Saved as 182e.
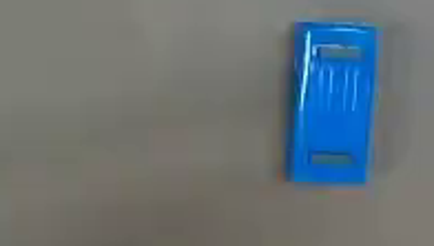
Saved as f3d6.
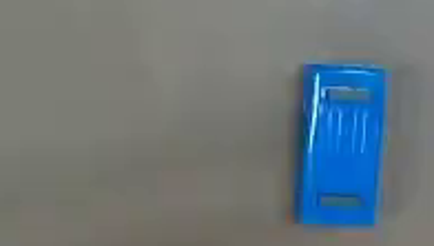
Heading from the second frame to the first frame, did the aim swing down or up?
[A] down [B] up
[A]
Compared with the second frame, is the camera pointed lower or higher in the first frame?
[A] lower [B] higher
[A]
